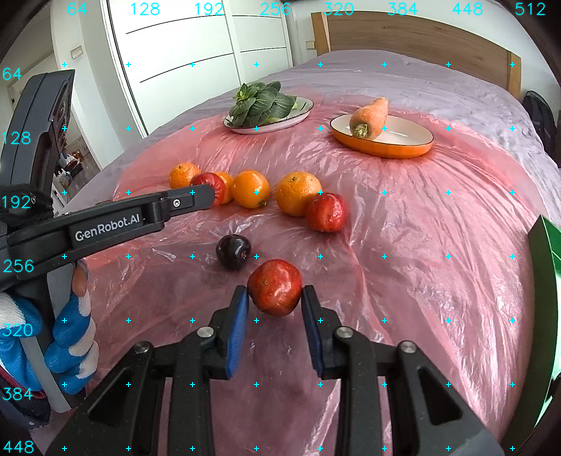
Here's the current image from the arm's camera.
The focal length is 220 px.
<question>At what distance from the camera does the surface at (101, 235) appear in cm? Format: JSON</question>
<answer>{"estimate_cm": 6.8}</answer>
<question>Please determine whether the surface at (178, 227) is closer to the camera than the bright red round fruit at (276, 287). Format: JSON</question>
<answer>{"estimate": false}</answer>
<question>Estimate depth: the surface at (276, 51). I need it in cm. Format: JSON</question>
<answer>{"estimate_cm": 121.1}</answer>
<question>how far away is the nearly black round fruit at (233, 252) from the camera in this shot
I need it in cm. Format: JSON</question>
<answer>{"estimate_cm": 16.4}</answer>
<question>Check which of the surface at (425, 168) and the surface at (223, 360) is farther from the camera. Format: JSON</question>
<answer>{"estimate": "surface at (425, 168)"}</answer>
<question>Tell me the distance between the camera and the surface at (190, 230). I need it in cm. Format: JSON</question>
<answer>{"estimate_cm": 20.2}</answer>
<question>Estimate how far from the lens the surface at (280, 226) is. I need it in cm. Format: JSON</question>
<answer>{"estimate_cm": 19.3}</answer>
